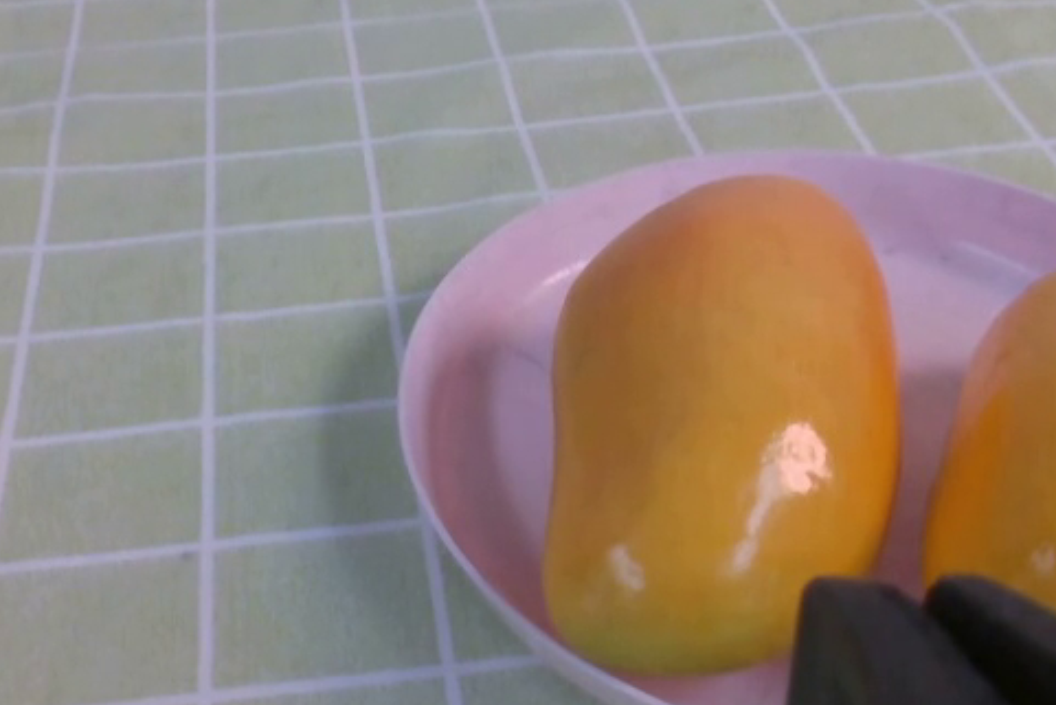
For my lab report, what is the width of the yellow skin @ (723, 383) in centimetres?
6.3 centimeters
how far is it the yellow skin @ (723, 383) to the pink plate @ (962, 240)
Measure in centimetres.
14.3 centimeters
Tell me which of the pink plate and the yellow skin @ (723, 383) is more distant from the lens.
The pink plate
